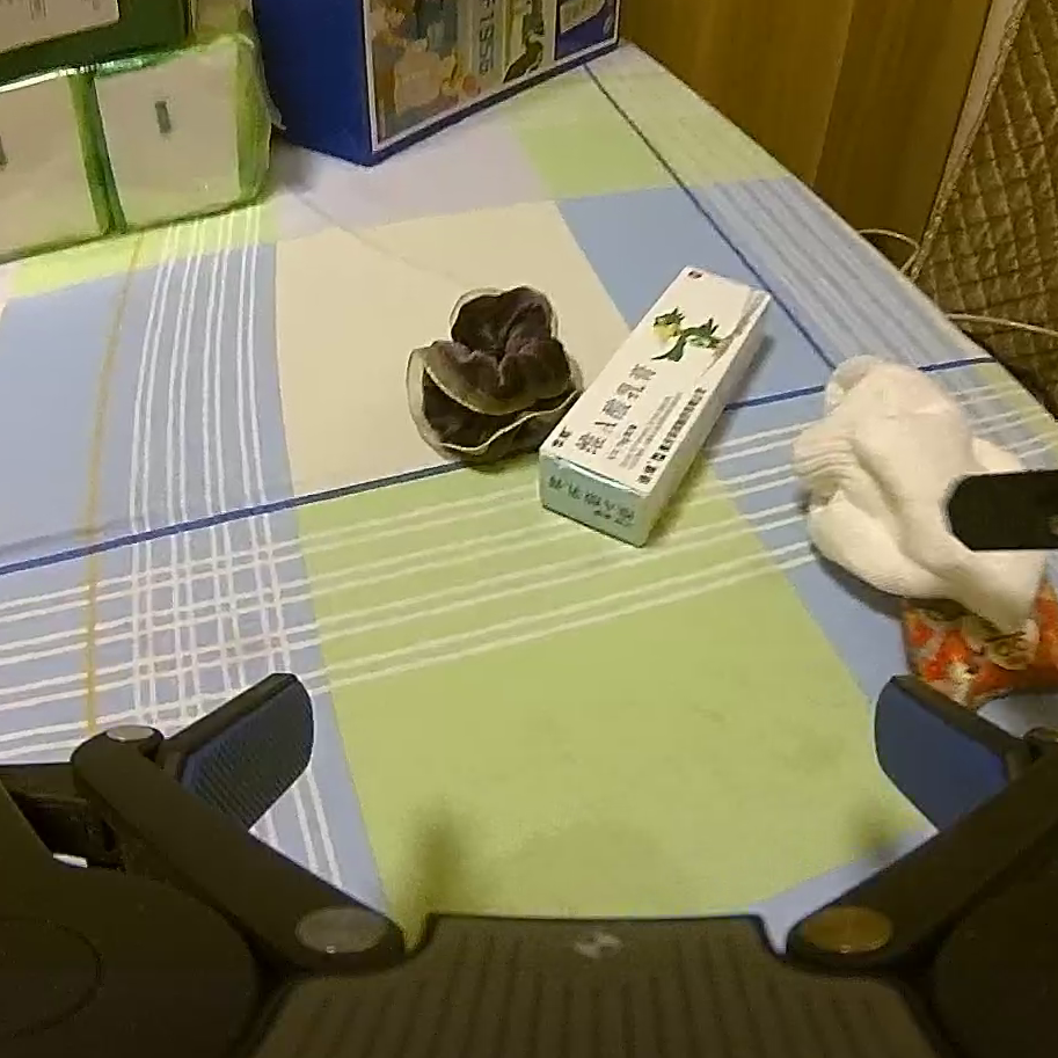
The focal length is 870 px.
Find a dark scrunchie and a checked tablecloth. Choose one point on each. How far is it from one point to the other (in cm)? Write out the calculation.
Dark scrunchie: at (493, 376), depth ≈ 28.7 cm
Checked tablecloth: at (157, 433), depth ≈ 30.1 cm
Difference in the image plane ≈ 13.4 cm
Depth difference = 30.1 - 28.7 = 1.4 cm
Distance = √(difference in the image plane² + depth difference²) = √(13.4² + 1.4²) = 13.5 cm
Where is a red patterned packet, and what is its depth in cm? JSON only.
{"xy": [997, 654], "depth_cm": 24.0}
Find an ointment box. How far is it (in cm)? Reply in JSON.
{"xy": [657, 407], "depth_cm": 29.2}
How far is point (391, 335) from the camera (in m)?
0.352
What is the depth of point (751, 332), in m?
0.328
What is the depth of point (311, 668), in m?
0.241
